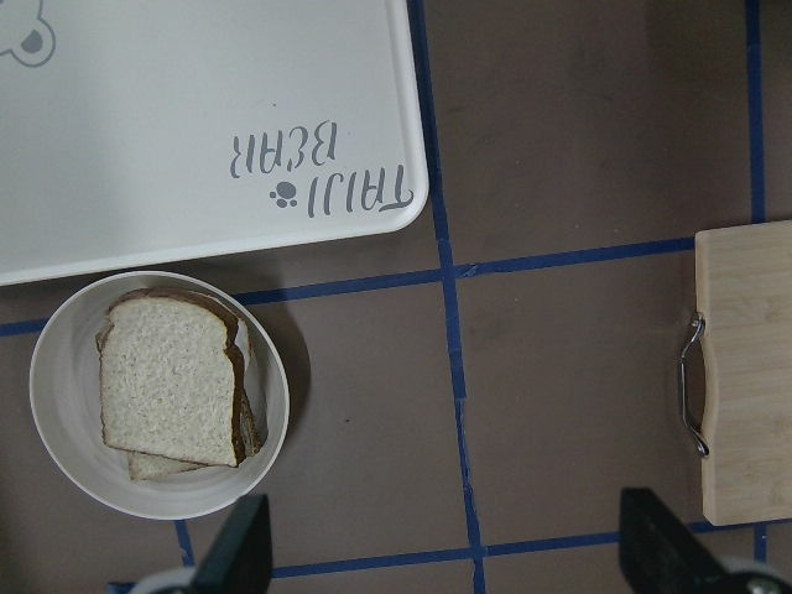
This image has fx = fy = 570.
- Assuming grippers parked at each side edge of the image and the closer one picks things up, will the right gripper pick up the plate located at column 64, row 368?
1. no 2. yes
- 1
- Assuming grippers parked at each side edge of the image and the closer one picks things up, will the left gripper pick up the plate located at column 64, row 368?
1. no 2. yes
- 2
